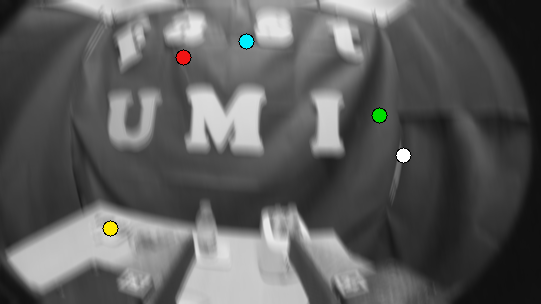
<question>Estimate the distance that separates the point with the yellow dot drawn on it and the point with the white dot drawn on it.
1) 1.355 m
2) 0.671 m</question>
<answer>1</answer>
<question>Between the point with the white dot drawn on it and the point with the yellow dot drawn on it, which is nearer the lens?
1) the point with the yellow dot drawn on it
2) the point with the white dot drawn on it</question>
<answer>1</answer>
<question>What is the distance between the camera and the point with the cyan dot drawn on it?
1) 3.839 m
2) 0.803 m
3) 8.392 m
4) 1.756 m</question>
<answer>2</answer>
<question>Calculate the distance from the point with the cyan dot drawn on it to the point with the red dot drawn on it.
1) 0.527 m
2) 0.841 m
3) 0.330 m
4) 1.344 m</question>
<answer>3</answer>
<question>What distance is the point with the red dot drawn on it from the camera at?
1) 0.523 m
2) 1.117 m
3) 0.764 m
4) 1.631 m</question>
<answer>3</answer>
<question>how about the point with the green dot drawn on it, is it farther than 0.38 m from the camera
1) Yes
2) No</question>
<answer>1</answer>
